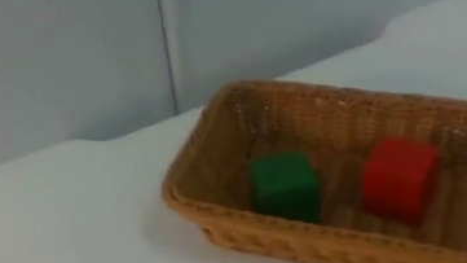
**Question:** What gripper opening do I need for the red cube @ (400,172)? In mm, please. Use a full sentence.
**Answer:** Measured across, the red cube @ (400,172) comes to 64 mm.

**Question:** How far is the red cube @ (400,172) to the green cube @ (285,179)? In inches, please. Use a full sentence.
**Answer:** The distance separating the red cube @ (400,172) and the green cube @ (285,179) is roughly 3.6 in.

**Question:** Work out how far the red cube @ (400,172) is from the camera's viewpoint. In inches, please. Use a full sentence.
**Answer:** The red cube @ (400,172) is at a depth of 25.4 in.

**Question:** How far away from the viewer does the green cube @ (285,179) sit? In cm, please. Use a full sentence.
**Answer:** The camera sees the green cube @ (285,179) at a depth of 65.9 cm.

